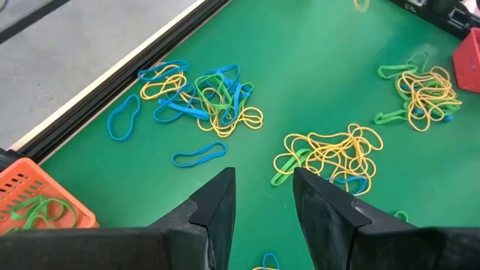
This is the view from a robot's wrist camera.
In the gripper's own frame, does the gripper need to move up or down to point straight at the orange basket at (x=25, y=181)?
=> It's down in the gripper's frame.
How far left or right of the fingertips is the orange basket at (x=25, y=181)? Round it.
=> 26cm to the left, more or less.
